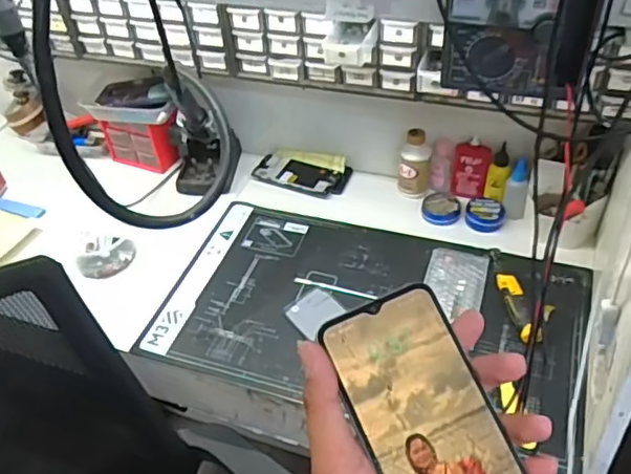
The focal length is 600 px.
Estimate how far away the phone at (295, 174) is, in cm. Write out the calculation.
Opposite edges: (255, 166), (348, 180)
Physical size parallel to the image plane ≈ 17.0 cm
Size in the image = √((348 - 255)² + (180 - 166)²) = 94 px
Distance = focal length · physical size / size in the image = 600 · 17.0 / 94 = 108.5 cm
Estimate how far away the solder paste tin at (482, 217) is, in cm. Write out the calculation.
Opposite edges: (464, 215), (505, 215)
Physical size parallel to the image plane ≈ 6.6 cm
Size in the image = 505 - 464 = 41 px
Distance = focal length · physical size / size in the image = 600 · 6.6 / 41 = 96.6 cm
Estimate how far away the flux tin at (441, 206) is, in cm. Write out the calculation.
Opposite edges: (421, 208), (461, 208)
Physical size parallel to the image plane ≈ 6.9 cm
Size in the image = 461 - 421 = 40 px
Distance = focal length · physical size / size in the image = 600 · 6.9 / 40 = 103.5 cm
